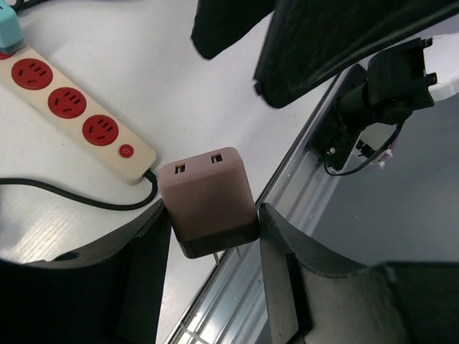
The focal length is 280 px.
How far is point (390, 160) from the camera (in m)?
0.493
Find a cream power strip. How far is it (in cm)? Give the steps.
Location: (27, 74)
Endpoints: (60, 129), (88, 95)
Size in pixels = sqrt((88 - 60)^2 + (129 - 95)^2) = 44 px
Physical size: about 4.8 cm
Depth = focal length * physical size / size in pixels = 280 * 4.8 / 44 = 30.5 cm
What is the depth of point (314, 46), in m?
0.077
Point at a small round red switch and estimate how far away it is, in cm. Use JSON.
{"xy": [126, 150], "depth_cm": 31.4}
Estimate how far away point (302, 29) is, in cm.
7.3
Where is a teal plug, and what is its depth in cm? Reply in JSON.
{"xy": [11, 36], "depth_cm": 27.3}
